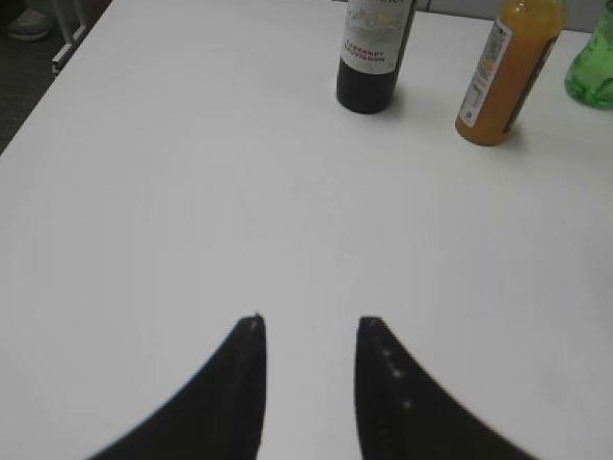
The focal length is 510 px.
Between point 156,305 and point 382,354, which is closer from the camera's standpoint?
point 382,354

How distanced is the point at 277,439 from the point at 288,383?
0.04 m

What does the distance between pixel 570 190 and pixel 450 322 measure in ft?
0.65

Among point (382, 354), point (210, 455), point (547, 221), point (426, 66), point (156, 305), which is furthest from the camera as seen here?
point (426, 66)

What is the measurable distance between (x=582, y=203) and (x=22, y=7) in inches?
88.69

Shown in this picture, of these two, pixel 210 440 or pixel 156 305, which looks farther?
pixel 156 305

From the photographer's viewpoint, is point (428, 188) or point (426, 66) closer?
point (428, 188)

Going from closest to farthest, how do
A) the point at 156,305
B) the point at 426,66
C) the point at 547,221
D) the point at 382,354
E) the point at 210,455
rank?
1. the point at 210,455
2. the point at 382,354
3. the point at 156,305
4. the point at 547,221
5. the point at 426,66

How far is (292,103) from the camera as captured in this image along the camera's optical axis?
1.786 ft

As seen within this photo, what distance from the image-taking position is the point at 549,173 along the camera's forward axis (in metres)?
0.49

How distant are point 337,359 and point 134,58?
0.42 m

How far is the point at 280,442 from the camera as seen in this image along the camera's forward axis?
32.9 cm

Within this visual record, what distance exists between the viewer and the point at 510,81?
45.7 cm

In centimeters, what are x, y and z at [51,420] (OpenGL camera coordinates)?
(-16.4, -12.2, -33.2)

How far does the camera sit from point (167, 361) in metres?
0.36

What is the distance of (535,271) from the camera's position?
1.379ft

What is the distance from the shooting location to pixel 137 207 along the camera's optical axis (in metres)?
0.45

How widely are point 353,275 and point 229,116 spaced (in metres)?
0.23

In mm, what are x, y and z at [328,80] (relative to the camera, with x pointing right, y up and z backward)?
(25, 169, -572)

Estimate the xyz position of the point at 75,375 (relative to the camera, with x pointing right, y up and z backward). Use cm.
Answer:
(-15.7, -9.9, -35.1)

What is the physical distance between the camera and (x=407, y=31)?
47.1 cm

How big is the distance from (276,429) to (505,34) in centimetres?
36.2

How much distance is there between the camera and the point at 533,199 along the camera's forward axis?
1.543ft
